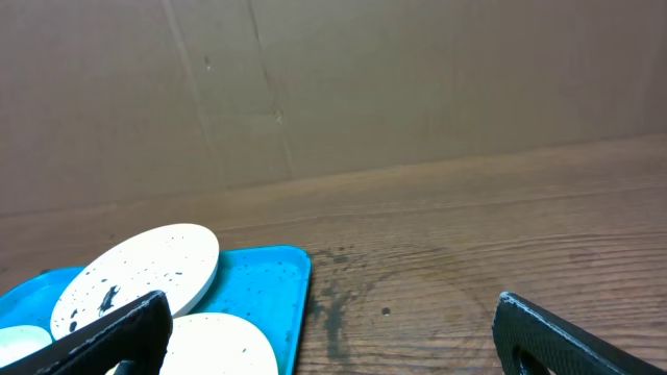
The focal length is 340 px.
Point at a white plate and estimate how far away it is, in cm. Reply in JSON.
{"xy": [165, 260], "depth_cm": 43.7}
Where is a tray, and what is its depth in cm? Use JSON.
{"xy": [257, 291], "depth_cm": 37.6}
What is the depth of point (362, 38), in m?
0.536
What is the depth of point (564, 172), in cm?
49.1
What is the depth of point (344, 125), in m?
0.600
